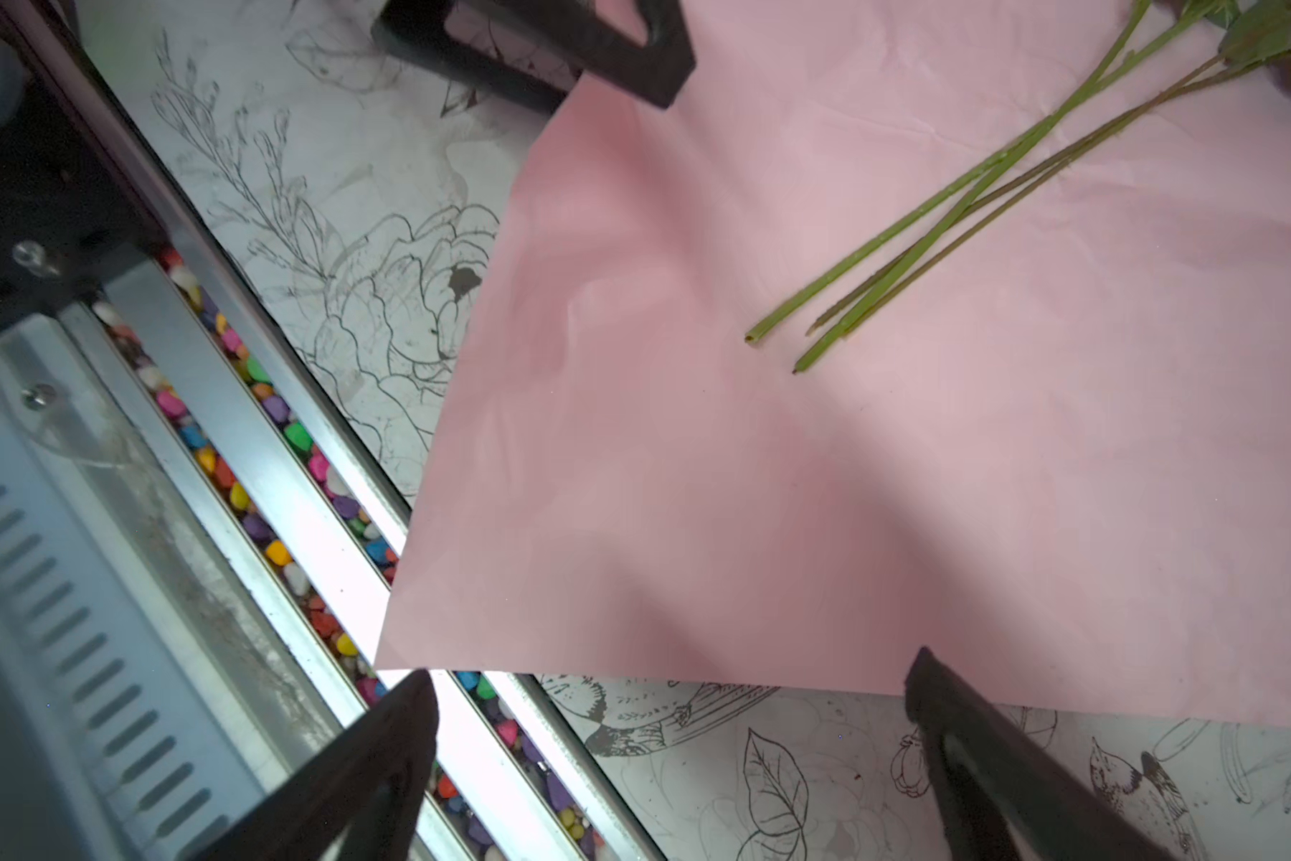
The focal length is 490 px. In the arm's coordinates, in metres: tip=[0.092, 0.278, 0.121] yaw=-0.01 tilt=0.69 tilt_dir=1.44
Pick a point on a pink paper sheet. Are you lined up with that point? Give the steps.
Pink paper sheet: pixel (1063, 482)
Going straight down, the gripper lands at: (645, 608)
Error right in the picture ≈ 0.206 m
Error up in the picture ≈ 0.049 m
Picture right, in the arm's axes = (cos(yaw), sin(yaw)) = (cos(-0.01), sin(-0.01)) = (1.000, -0.010)
Picture up, in the arm's axes = (-sin(yaw), cos(yaw)) = (0.010, 1.000)
Move = error right · picture right + error up · picture up = 0.206 · (1.000, -0.010) + 0.049 · (0.010, 1.000) = (0.206, 0.047) m
Target = tip + move = (0.092, 0.278) + (0.206, 0.047) = (0.298, 0.325) m
Length of the move = √(0.206² + 0.047²) = 0.211 m
Lined up (within 0.02 m)? 0.211 ≥ 0.02, so no
